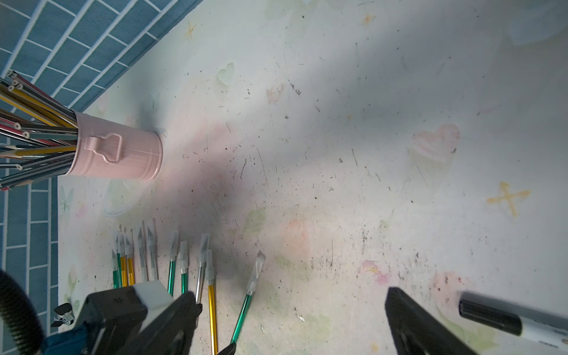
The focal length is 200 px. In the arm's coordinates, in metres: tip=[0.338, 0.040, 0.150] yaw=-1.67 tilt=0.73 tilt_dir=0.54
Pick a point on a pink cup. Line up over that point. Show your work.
Pink cup: pixel (119, 151)
Spot straight below the gripper: (348, 247)
Error right in the picture ~ -0.336 m
Error up in the picture ~ 0.120 m
Picture right, in the arm's axes = (cos(yaw), sin(yaw)) = (cos(-1.67), sin(-1.67)) = (-0.099, -0.995)
Picture up, in the arm's axes = (-sin(yaw), cos(yaw)) = (0.995, -0.099)
Move = error right * picture right + error up * picture up = -0.336 * (-0.099, -0.995) + 0.120 * (0.995, -0.099) = (0.153, 0.322) m
New position = tip + move = (0.338, 0.040) + (0.153, 0.322) = (0.491, 0.362) m
Length of the move = sqrt(0.153**2 + 0.322**2) = 0.357 m
Already lined up (within 0.02 m)? 0.357 >= 0.02, so no
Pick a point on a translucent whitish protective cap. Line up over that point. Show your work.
Translucent whitish protective cap: pixel (261, 258)
Spot straight below the gripper: (348, 247)
Error right in the picture ~ -0.115 m
Error up in the picture ~ -0.025 m
Picture right, in the arm's axes = (cos(yaw), sin(yaw)) = (cos(-1.67), sin(-1.67)) = (-0.099, -0.995)
Picture up, in the arm's axes = (-sin(yaw), cos(yaw)) = (0.995, -0.099)
Move = error right * picture right + error up * picture up = -0.115 * (-0.099, -0.995) + (-0.025) * (0.995, -0.099) = (-0.013, 0.117) m
New position = tip + move = (0.338, 0.040) + (-0.013, 0.117) = (0.325, 0.157) m
Length of the move = sqrt((-0.013)**2 + 0.117**2) = 0.118 m
Already lined up (within 0.02 m)? 0.118 >= 0.02, so no
